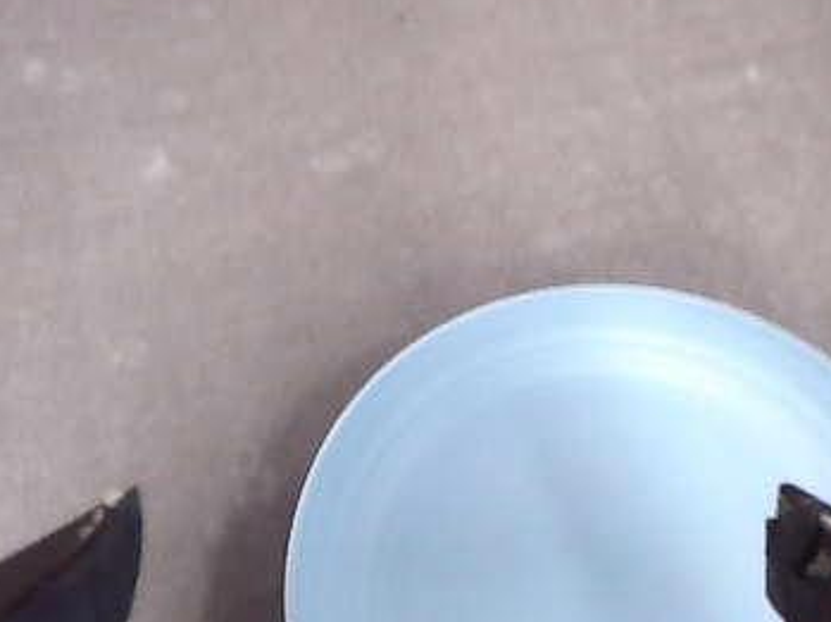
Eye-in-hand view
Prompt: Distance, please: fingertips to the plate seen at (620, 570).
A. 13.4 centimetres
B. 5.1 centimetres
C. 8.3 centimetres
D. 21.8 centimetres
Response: D

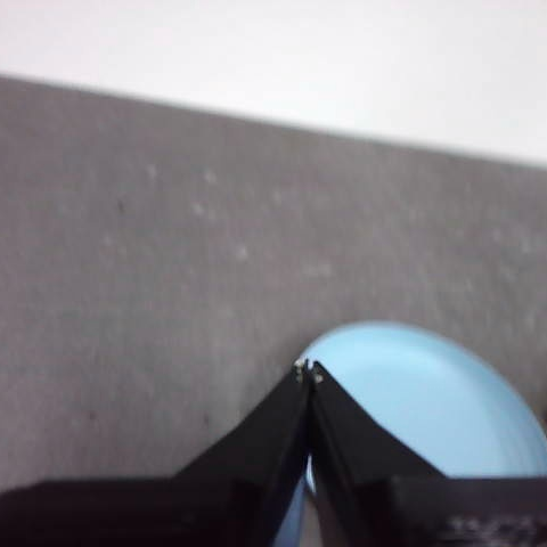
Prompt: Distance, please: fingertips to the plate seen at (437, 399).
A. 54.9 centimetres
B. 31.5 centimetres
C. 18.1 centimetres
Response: B

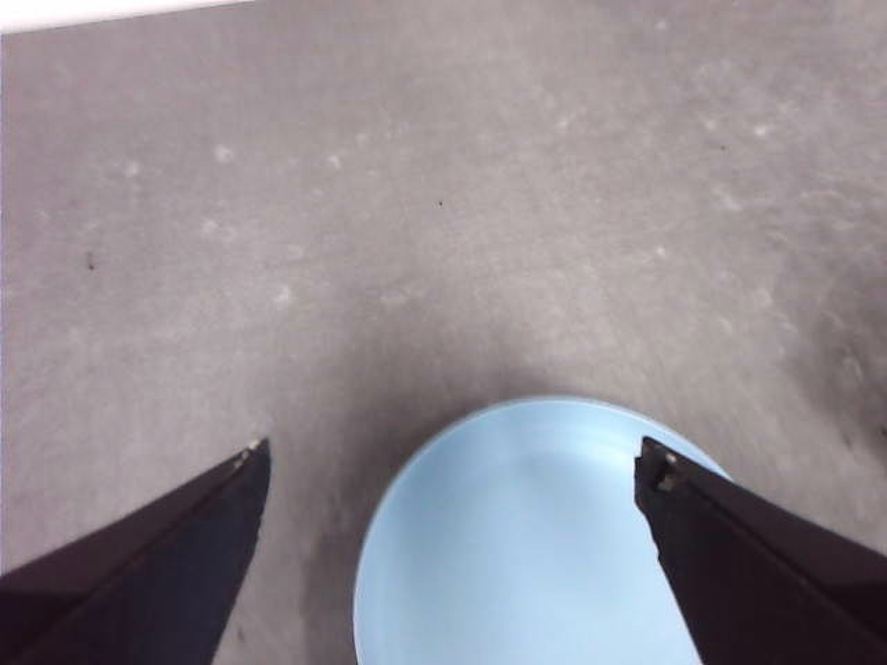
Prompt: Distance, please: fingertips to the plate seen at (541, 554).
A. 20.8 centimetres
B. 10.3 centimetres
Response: A

